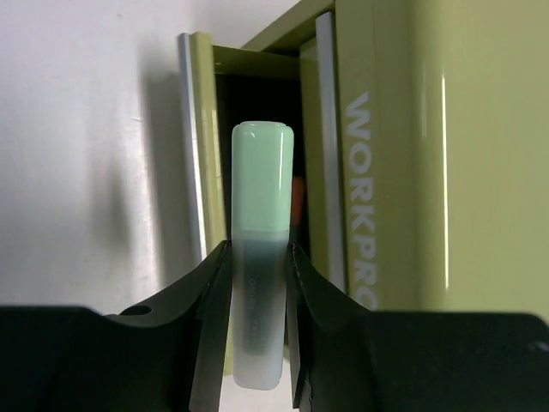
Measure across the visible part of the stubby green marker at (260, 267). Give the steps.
Real size ≈ 11.4 cm
Edge pixels: (259, 390), (263, 121)
Size in pixels = √((263 − 259)² + (390 − 121)²) = 269 px
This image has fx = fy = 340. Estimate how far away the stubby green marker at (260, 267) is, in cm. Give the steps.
Distance = focal length × real size ÷ size in pixels = 340 × 11.4 ÷ 269 = 14.4 cm
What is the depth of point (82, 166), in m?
0.256
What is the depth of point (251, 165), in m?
0.130
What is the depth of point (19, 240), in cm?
23.8
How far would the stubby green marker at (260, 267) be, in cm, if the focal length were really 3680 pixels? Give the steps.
Distance = focal length × real size ÷ size in pixels = 3680 × 11.4 ÷ 269 = 156.0 cm
